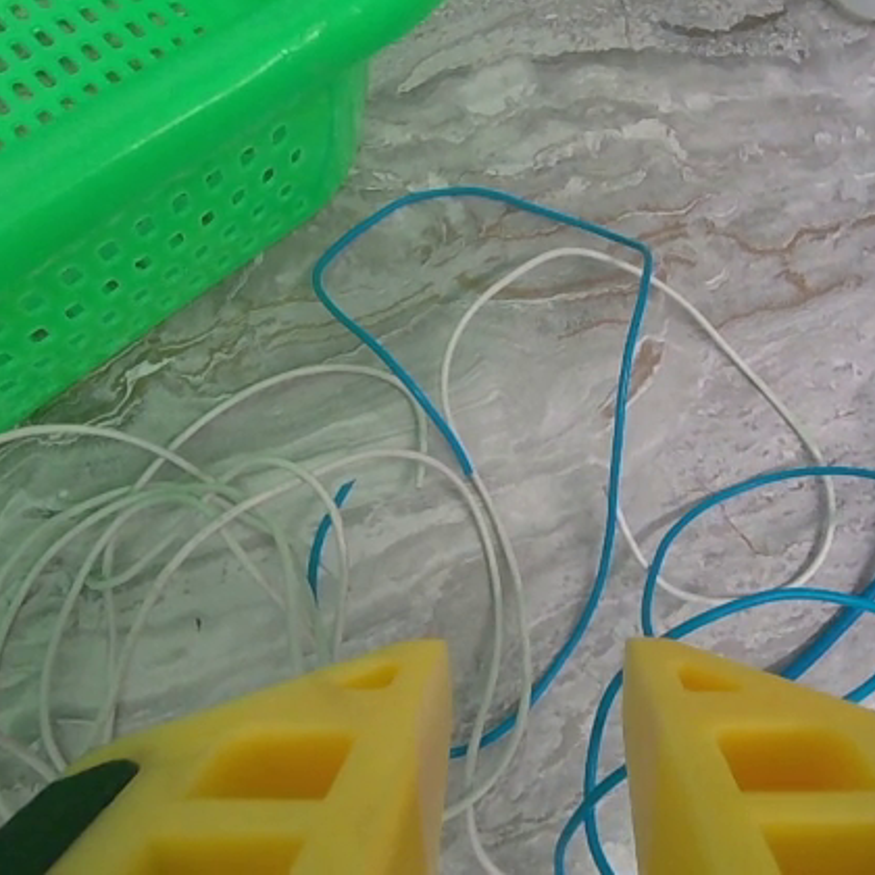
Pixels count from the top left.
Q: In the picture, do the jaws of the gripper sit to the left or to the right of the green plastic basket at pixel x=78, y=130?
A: Right.
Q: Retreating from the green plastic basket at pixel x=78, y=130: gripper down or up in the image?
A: Down.
